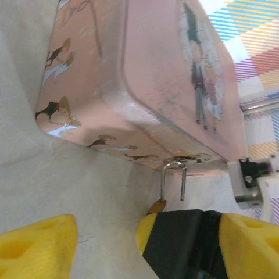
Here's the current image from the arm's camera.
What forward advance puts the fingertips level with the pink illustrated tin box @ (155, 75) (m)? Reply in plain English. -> 0.077m along the approach axis.
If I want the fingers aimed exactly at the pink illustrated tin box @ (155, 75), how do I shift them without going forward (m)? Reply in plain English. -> The offset is 0.005m right and 0.046m up.
